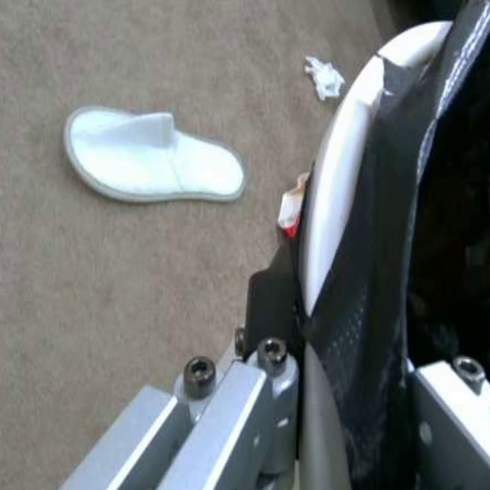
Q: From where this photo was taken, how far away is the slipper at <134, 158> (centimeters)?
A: 49.7 centimeters.
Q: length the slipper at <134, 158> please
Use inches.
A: 10.5 inches.
